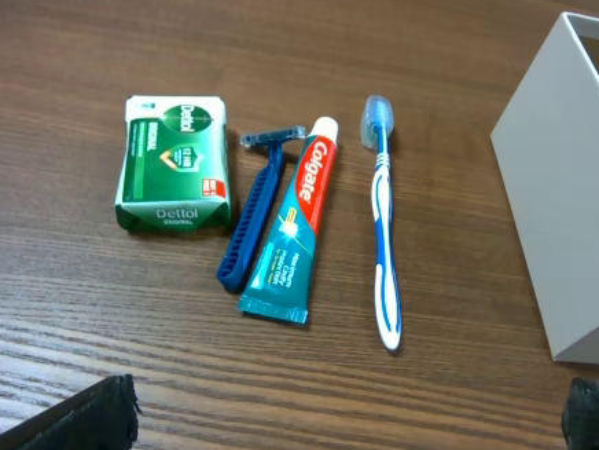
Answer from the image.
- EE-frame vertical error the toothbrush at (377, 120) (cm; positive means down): -1.2
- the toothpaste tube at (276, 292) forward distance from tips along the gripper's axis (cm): 12.2
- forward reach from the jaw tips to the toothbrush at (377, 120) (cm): 23.9
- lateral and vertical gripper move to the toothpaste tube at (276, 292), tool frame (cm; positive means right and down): [-3.8, 5.1]
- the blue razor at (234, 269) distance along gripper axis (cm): 12.8
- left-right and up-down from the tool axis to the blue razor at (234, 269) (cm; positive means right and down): [-6.0, 4.2]
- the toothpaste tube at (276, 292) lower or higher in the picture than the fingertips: higher
